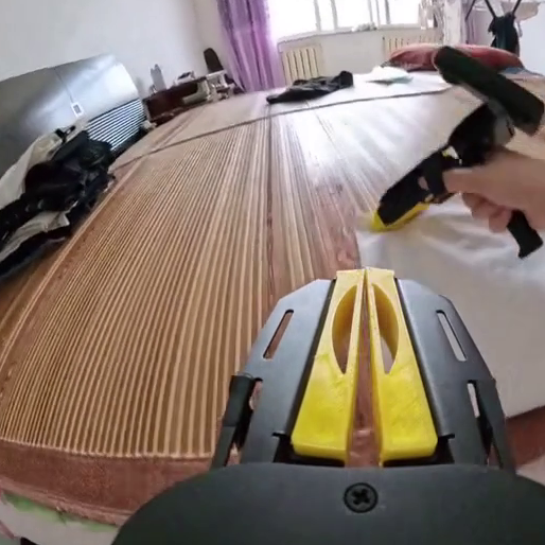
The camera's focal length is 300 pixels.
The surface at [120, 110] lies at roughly 2.05 metres from the camera.
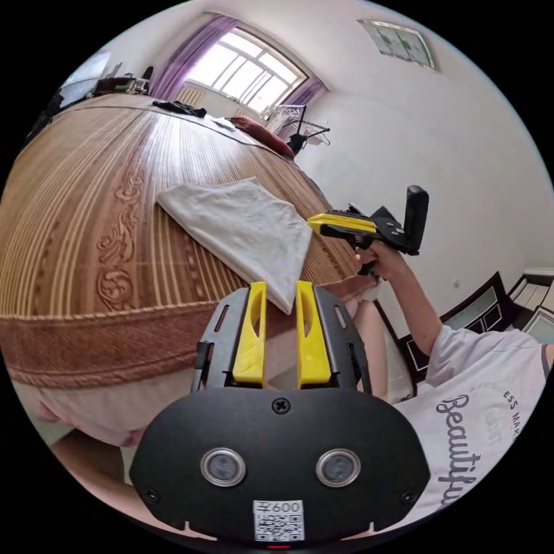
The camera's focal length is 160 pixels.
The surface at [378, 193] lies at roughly 2.73 metres from the camera.
